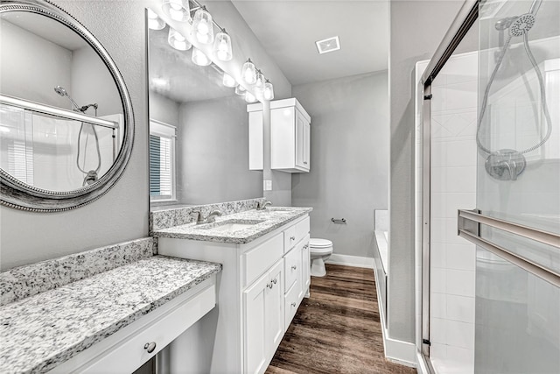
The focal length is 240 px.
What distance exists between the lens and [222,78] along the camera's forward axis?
6.33 feet

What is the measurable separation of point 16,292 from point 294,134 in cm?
235

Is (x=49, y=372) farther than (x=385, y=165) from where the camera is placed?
No

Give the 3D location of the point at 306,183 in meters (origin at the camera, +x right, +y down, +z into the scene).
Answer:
(0.40, -0.05, 3.57)

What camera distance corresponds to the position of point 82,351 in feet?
1.91

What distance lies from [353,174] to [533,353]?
271 cm

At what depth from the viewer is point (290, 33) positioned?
2.47 meters

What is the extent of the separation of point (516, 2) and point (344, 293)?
2425mm

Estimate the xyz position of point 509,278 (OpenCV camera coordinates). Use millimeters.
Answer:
(754, 302, 777)

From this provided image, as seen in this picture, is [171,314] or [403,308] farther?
[403,308]

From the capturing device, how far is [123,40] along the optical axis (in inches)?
44.3

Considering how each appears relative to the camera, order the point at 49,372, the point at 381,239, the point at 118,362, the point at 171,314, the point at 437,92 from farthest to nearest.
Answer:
the point at 381,239, the point at 437,92, the point at 171,314, the point at 118,362, the point at 49,372

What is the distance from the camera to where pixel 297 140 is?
2.79m

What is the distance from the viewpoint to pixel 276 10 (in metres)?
2.16

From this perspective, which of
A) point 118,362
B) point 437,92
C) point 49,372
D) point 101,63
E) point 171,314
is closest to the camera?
point 49,372

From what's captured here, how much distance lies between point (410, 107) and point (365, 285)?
6.54 ft

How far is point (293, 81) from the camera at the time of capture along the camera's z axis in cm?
352

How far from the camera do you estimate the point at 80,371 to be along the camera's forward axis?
0.58 meters

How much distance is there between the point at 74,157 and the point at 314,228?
3.02 m

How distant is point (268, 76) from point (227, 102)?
103cm

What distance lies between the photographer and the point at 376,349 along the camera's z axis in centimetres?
165

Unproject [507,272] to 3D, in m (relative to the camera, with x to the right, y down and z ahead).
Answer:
(0.75, 0.28, 0.78)

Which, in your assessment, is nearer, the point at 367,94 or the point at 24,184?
the point at 24,184
